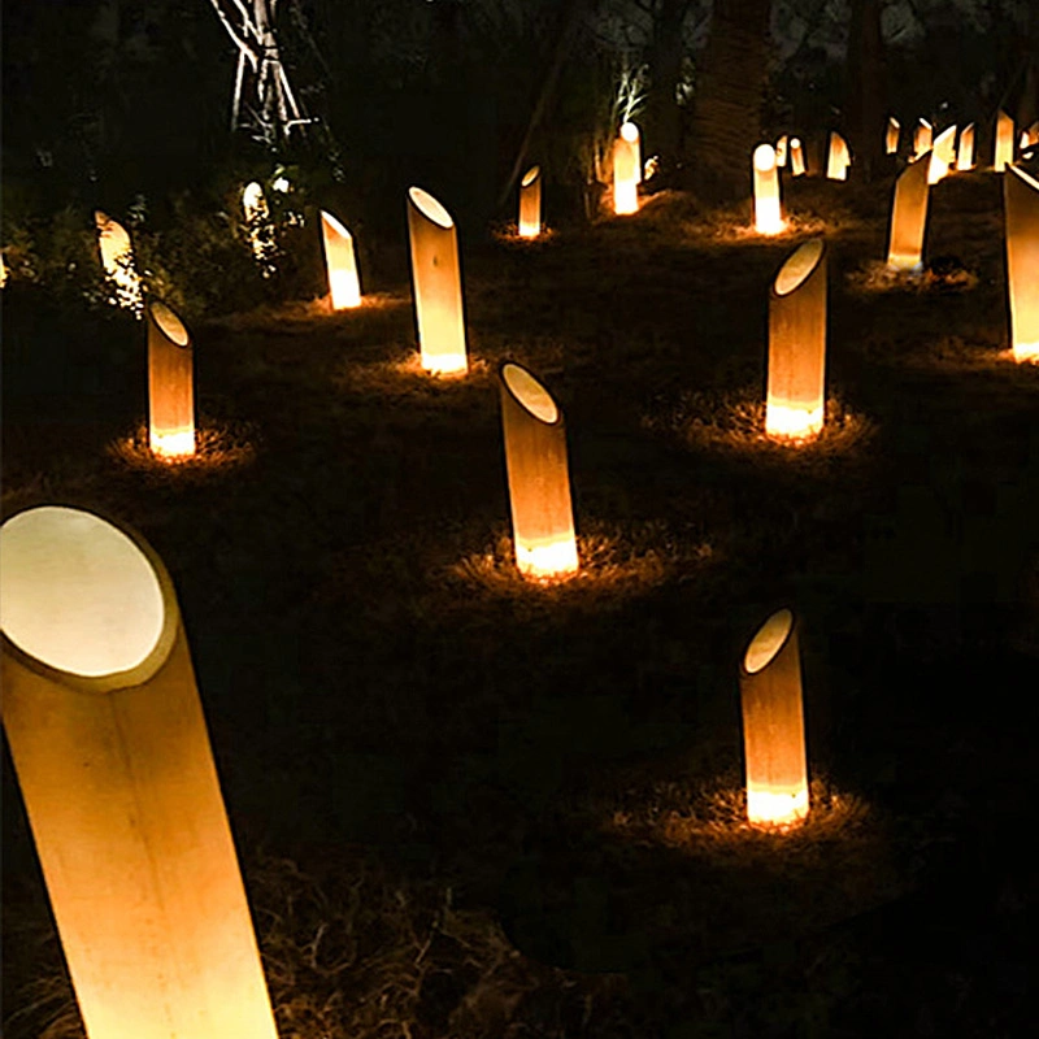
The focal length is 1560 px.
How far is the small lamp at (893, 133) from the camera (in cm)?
1289.1
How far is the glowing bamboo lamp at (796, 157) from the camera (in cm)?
1233.6
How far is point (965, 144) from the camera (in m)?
11.984
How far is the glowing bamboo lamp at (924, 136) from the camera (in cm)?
1136.7
